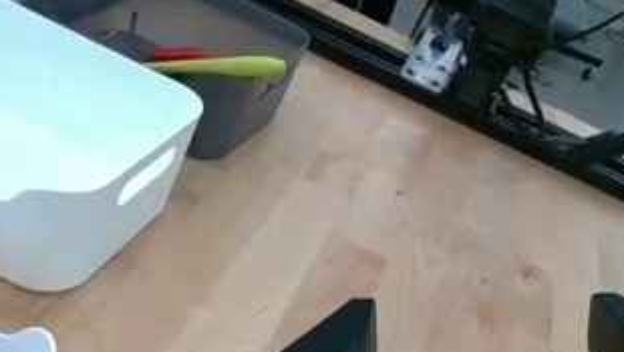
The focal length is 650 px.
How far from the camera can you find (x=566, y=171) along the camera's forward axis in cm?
69.1

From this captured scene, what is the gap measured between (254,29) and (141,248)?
0.793 feet

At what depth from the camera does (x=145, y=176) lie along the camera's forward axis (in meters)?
0.387

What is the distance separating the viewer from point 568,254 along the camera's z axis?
56.3 cm

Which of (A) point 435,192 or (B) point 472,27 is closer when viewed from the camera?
(A) point 435,192

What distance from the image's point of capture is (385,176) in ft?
1.893

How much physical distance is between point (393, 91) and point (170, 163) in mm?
363

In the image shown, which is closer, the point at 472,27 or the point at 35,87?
the point at 35,87

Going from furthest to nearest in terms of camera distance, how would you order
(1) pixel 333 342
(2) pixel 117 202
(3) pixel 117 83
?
(3) pixel 117 83 → (2) pixel 117 202 → (1) pixel 333 342

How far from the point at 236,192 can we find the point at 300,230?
2.25 inches

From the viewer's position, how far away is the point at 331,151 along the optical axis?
585mm

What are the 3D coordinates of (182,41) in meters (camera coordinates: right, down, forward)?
(-0.115, -0.123, 0.629)

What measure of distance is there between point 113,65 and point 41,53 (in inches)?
2.04

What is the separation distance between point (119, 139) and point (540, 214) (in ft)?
1.243

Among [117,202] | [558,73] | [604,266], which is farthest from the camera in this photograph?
[558,73]

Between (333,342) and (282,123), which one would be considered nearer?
(333,342)

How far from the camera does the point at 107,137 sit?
0.470 metres

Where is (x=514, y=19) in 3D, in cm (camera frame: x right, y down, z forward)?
(20.3, -15.8, 63.7)

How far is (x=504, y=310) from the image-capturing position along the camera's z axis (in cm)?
47.5

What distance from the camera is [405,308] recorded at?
17.63 inches

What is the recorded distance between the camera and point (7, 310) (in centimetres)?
36.3

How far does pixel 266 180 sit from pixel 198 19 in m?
0.185

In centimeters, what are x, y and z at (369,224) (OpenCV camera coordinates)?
(4.7, 3.8, 51.5)
